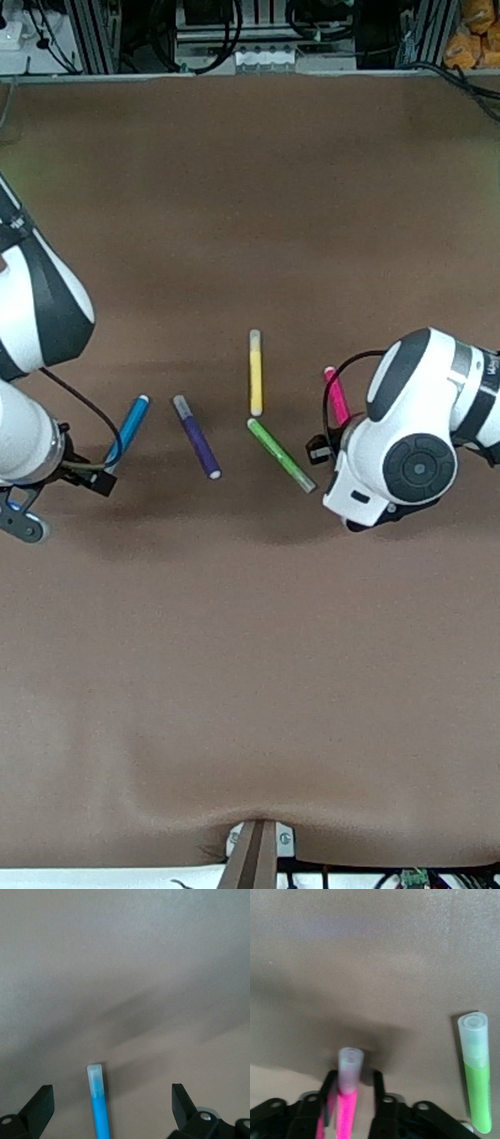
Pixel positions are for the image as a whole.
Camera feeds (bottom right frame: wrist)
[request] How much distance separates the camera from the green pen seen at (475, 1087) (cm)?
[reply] 14.6 centimetres
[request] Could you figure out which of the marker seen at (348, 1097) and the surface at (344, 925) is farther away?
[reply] the marker seen at (348, 1097)
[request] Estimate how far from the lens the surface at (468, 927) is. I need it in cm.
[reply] 9.3 centimetres
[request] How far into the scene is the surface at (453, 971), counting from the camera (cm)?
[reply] 10.5 centimetres
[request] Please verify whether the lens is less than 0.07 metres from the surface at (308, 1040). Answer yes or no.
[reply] no
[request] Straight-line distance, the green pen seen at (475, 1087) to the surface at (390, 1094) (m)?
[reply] 0.063 metres
